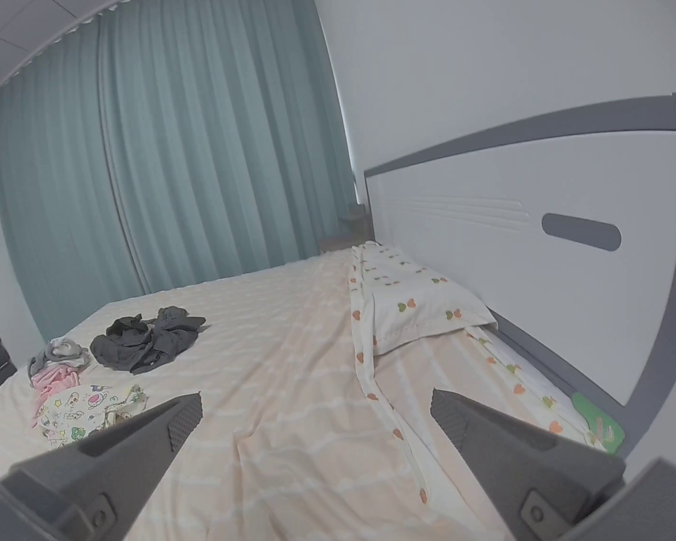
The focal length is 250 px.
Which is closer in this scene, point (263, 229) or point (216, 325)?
point (216, 325)

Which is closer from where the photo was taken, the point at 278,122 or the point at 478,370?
the point at 478,370

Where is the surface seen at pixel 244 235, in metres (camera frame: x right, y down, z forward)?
(-0.658, -0.247, 1.648)

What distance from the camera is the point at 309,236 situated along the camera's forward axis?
6.024 feet

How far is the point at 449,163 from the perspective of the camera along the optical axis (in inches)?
25.19

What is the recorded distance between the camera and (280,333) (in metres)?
0.696

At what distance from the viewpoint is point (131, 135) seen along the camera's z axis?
4.112ft

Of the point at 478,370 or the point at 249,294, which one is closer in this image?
the point at 478,370

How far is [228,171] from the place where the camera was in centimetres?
151.1

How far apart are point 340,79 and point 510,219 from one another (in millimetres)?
1541

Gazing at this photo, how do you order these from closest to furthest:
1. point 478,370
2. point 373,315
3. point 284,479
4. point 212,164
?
point 284,479 → point 478,370 → point 373,315 → point 212,164

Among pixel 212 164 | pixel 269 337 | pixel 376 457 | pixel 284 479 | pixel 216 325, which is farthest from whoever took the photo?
pixel 212 164

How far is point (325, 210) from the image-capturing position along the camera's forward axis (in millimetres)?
1823

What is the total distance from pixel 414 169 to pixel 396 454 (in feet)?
2.804

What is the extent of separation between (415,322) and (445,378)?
15.8 centimetres

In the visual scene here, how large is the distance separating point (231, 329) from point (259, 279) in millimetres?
526

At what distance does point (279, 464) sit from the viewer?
0.951ft

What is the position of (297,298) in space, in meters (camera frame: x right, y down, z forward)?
(-0.152, 0.107, 0.917)

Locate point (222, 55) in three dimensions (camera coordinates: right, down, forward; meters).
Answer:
(-0.760, -1.517, 1.265)

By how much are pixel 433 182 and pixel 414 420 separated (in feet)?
2.214

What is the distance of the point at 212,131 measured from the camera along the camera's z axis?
1405mm

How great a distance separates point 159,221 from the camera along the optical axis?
58.14 inches

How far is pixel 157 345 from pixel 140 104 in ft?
5.744
